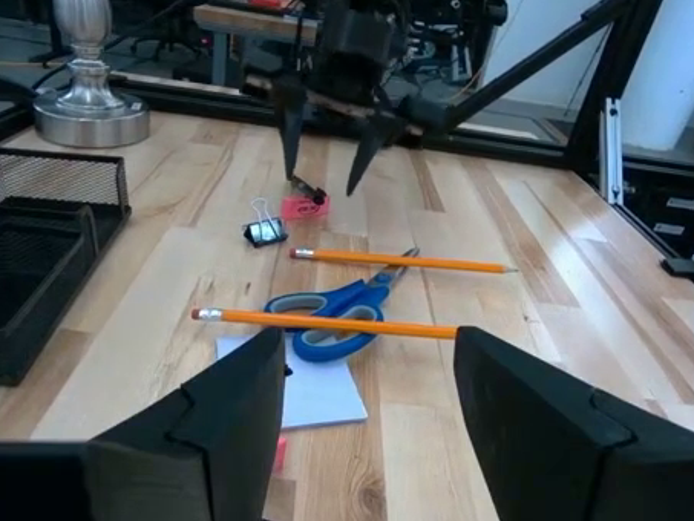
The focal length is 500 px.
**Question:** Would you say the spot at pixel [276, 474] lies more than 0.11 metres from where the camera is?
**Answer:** yep

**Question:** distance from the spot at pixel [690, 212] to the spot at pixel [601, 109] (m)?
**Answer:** Around 0.235 metres.

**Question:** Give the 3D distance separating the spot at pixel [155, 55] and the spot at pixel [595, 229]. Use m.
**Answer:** It comes to 3.425 metres.

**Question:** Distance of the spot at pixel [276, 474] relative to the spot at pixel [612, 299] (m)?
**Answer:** The distance is about 0.345 metres.

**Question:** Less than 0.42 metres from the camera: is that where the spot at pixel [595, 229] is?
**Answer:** nope

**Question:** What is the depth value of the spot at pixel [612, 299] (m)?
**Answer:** Its depth is about 0.445 metres.

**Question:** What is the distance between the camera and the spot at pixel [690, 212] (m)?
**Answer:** It's roughly 0.790 metres from the lens.

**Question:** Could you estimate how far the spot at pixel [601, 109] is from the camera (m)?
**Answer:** The depth is 0.717 metres.

